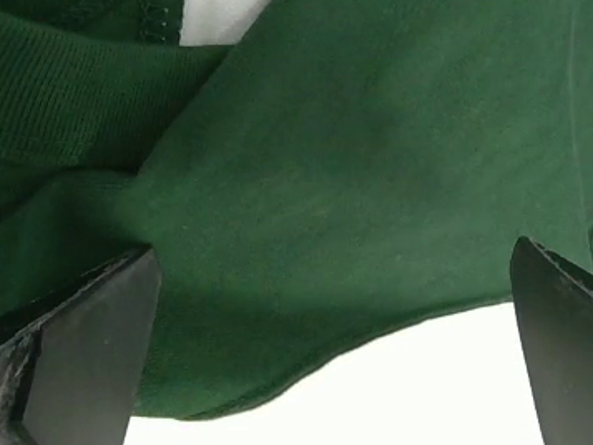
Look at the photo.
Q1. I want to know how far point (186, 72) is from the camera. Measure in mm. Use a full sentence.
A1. By my estimate, point (186, 72) is 136mm from the camera.

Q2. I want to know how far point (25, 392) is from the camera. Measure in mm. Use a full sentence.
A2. By my estimate, point (25, 392) is 92mm from the camera.

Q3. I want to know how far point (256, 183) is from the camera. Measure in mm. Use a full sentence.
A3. By my estimate, point (256, 183) is 152mm from the camera.

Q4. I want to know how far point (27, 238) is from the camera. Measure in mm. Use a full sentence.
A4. By my estimate, point (27, 238) is 133mm from the camera.

